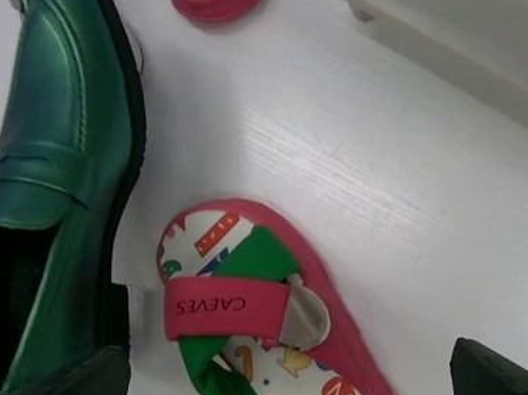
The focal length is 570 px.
To put the green sneaker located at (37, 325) dead centre, is aiming the camera a bit more to the right the correct fix? no
If you cut the picture in two and binned the half without the green sneaker, which half, right or left, did you bin? right
